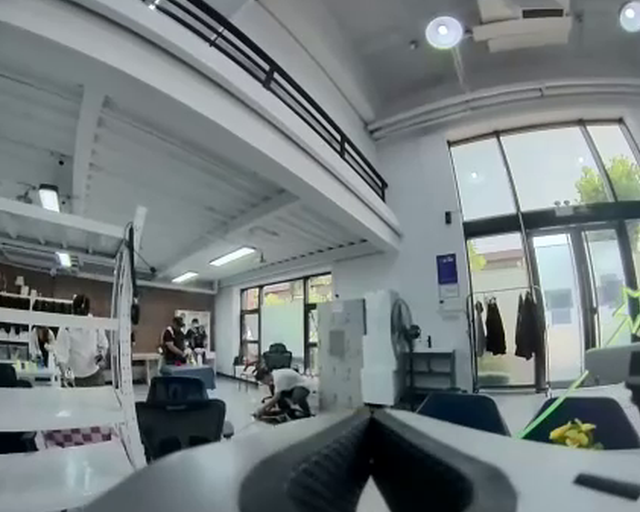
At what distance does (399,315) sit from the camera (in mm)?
2445

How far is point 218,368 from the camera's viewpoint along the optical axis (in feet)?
16.785

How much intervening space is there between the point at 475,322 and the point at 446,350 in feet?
1.768

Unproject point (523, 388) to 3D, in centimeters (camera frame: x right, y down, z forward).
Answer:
(273.8, 175.9, 199.5)

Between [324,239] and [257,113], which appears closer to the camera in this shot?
[257,113]

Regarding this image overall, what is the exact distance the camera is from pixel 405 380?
2736 millimetres

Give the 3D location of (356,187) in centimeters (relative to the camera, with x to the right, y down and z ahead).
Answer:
(37.7, -75.2, 247.7)

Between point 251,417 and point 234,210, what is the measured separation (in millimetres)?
2867

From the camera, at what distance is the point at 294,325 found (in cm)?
466.6

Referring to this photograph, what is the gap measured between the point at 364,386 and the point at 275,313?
2.793m

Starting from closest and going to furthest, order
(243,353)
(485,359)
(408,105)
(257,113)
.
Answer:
(257,113) < (485,359) < (408,105) < (243,353)

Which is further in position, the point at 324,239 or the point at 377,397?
the point at 324,239

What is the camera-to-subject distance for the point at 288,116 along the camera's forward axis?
1.743 m

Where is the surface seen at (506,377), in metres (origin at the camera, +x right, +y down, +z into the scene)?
(2.565, 1.653, 2.206)

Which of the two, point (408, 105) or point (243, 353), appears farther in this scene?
point (243, 353)

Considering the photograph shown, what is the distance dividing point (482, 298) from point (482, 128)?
120.01 inches

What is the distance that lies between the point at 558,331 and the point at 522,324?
822mm

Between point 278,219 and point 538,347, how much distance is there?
3734mm

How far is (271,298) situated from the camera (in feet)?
17.149

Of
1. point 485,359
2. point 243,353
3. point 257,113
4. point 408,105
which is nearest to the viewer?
point 257,113

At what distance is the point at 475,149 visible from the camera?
11.100 ft

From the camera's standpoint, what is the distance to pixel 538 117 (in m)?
2.593

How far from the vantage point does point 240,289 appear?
5.539m
